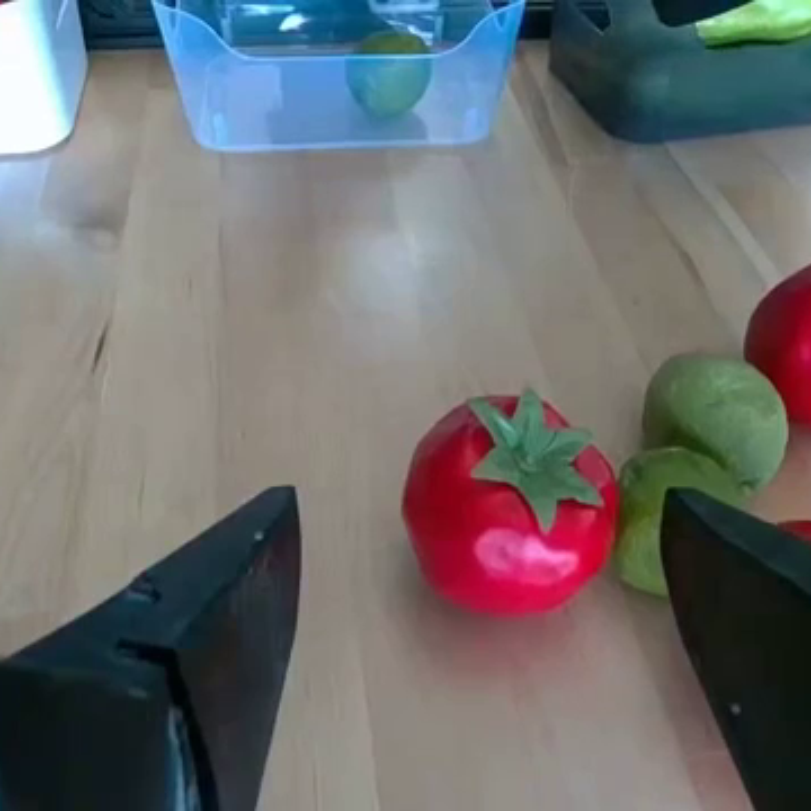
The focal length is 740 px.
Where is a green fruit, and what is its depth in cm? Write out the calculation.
Pixel: (715, 413)
Endpoints: (648, 385), (786, 441)
Size in the image = √((786 - 648)² + (441 - 385)²) = 149 px
Physical size ≈ 5.2 cm
Distance from the camera = focal length · physical size / size in the image = 740 · 5.2 / 149 = 25.8 cm
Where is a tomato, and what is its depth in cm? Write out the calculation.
Pixel: (510, 494)
Endpoints: (494, 398), (527, 612)
Size in the image = √((527 - 494)² + (612 - 398)²) = 217 px
Physical size ≈ 6.4 cm
Distance from the camera = focal length · physical size / size in the image = 740 · 6.4 / 217 = 21.8 cm
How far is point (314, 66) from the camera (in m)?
0.383
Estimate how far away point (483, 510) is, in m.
0.209
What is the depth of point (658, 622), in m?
0.250
